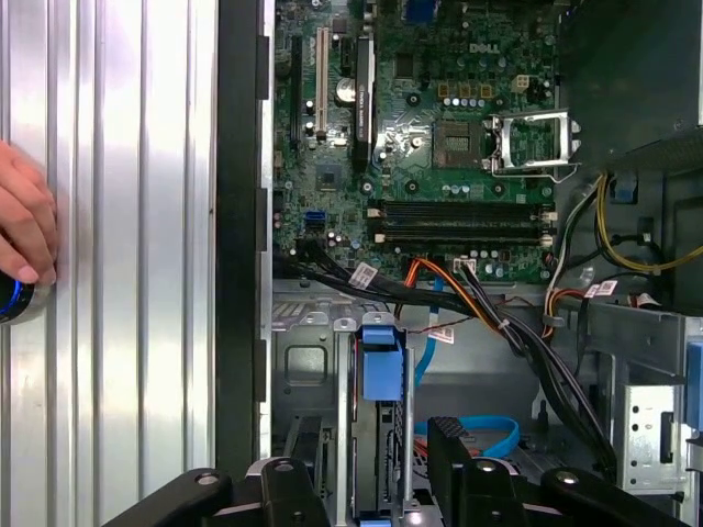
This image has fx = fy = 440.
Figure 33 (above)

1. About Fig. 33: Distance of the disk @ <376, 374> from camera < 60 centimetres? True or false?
true
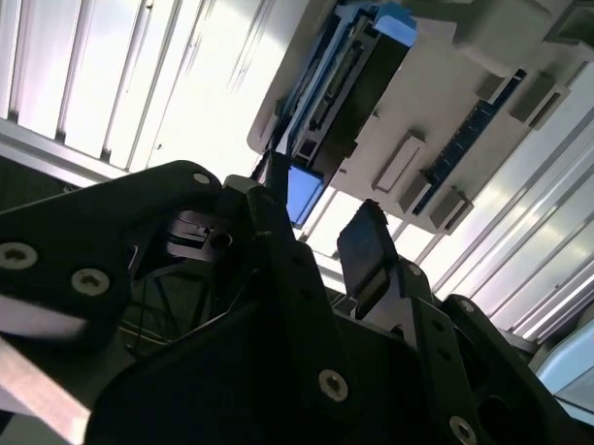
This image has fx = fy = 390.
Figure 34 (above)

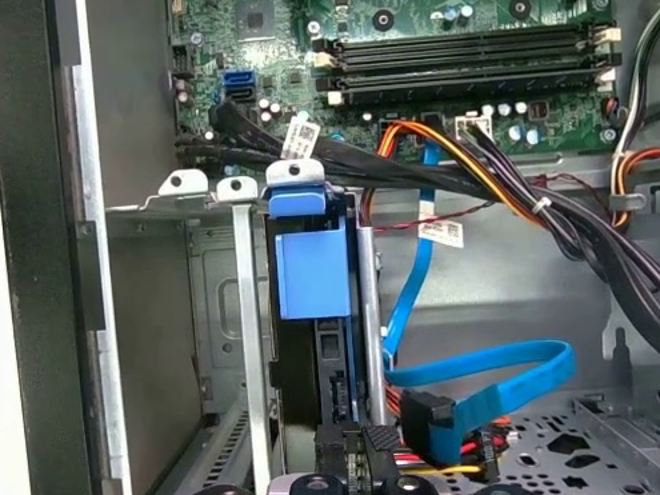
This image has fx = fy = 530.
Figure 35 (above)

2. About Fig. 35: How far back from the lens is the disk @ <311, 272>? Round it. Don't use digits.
sixteen centimetres
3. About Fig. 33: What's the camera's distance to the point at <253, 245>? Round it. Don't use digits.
twenty-one centimetres
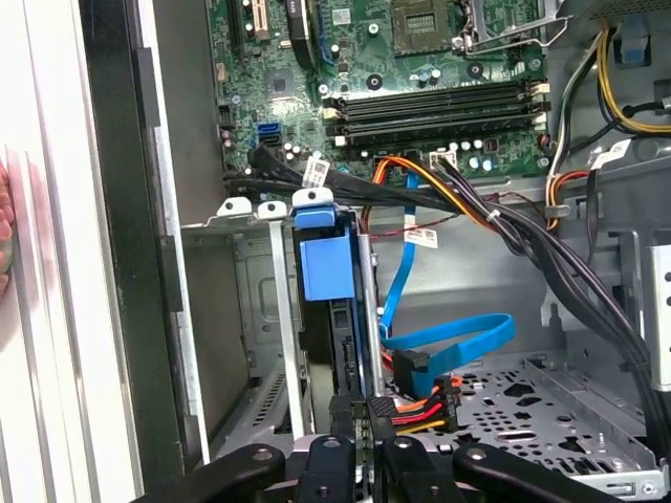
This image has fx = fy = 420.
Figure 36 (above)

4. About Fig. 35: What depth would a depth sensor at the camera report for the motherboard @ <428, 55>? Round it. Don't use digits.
twenty-nine centimetres
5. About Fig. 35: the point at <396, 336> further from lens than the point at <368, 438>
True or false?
true
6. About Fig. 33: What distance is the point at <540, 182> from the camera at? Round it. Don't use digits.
thirty-eight centimetres
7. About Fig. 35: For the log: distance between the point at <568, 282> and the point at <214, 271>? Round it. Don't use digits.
twenty-one centimetres
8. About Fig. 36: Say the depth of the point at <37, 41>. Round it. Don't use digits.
thirty-four centimetres
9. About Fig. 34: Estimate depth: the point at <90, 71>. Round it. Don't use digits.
thirty-one centimetres
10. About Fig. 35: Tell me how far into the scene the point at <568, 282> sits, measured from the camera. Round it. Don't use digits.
thirty-two centimetres
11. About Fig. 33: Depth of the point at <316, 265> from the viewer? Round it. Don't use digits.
thirty-two centimetres
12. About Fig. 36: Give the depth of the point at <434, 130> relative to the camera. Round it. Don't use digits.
thirty centimetres
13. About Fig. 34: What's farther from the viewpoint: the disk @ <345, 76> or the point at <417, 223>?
the point at <417, 223>
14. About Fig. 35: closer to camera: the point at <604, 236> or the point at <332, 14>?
the point at <604, 236>
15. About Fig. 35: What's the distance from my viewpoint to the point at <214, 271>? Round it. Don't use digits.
thirty-two centimetres
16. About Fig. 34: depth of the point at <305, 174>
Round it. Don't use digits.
eighteen centimetres
